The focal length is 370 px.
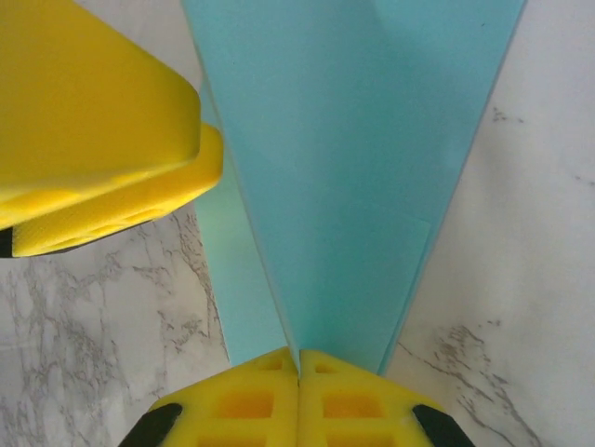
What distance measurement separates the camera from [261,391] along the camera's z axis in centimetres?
7.0

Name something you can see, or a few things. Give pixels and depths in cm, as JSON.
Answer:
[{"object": "wings", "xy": [363, 168], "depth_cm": 9.4}]

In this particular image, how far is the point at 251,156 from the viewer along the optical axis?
0.12 m

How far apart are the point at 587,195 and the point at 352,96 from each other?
0.06 m

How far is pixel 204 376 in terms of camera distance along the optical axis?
124mm

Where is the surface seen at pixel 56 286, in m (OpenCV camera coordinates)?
(-0.144, 0.036, 0.216)

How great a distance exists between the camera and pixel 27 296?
0.25m

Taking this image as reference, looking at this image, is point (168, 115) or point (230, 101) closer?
point (168, 115)

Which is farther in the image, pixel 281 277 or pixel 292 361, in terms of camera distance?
pixel 281 277

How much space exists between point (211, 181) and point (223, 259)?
0.100ft

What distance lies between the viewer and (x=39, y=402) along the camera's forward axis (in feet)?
0.70

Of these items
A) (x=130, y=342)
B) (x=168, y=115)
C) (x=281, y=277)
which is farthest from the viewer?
(x=130, y=342)

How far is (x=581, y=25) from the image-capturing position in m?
0.07

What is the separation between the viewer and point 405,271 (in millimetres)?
84

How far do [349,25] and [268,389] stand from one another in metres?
0.09

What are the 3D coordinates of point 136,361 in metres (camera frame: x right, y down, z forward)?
(-0.068, 0.057, 0.153)

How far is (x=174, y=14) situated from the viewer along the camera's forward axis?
0.16 m
